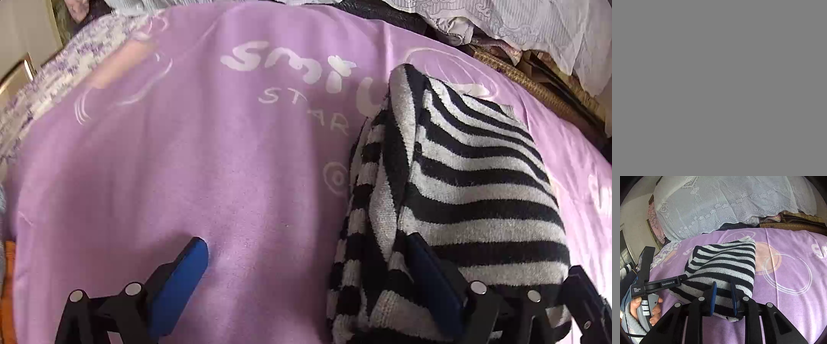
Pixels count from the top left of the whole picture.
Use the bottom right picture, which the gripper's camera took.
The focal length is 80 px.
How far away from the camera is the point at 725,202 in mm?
442

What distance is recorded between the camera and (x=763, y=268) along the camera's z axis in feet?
0.582

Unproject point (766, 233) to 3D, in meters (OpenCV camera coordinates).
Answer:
(0.178, -0.129, 0.284)

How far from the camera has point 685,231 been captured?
0.701 m

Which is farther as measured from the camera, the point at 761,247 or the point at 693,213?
the point at 693,213

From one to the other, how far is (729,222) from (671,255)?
0.493m

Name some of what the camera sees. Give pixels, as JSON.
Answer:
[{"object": "white lace cover", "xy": [723, 208]}]

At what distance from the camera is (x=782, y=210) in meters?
0.296

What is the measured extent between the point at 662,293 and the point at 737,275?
0.827 feet

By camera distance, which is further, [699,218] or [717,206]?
[699,218]

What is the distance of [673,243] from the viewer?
859 millimetres

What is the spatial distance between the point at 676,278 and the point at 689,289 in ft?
0.119

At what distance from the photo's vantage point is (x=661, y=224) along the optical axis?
716 mm

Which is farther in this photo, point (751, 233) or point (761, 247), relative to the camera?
point (751, 233)

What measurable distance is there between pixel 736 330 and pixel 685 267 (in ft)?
0.687

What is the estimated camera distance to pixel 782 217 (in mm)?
359

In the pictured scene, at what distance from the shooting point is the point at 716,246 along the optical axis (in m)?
0.262

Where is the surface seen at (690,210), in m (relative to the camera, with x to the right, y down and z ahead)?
(-0.295, -0.471, 0.540)
